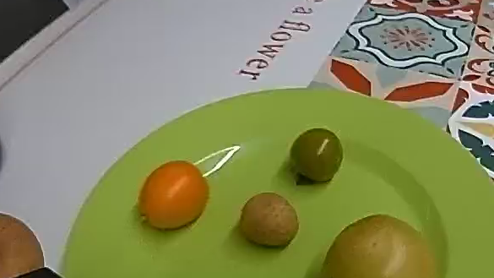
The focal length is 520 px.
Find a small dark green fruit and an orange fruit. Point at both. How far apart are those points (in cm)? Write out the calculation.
Small dark green fruit: pixel (316, 155), depth ≈ 26.8 cm
Orange fruit: pixel (174, 193), depth ≈ 25.5 cm
Offset across the image ≈ 7.4 cm
Depth offset = 26.8 − 25.5 = 1.3 cm
Straight-line distance = √(offset across the image² + depth offset²) = √(7.4² + 1.3²) = 7.5 cm
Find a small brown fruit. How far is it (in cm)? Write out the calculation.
Position in the image: (270, 219)
Edges: (240, 212), (298, 228)
Apparent span = √((298 − 240)² + (228 − 212)²) = 60 px
True span ≈ 2.9 cm
Distance = focal length × true span / apparent span = 520 × 2.9 / 60 = 25.1 cm
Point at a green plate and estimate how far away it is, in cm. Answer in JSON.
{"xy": [462, 180], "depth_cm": 25.4}
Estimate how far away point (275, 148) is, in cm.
29.9
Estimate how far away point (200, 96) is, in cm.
35.7
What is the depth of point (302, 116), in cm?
30.4
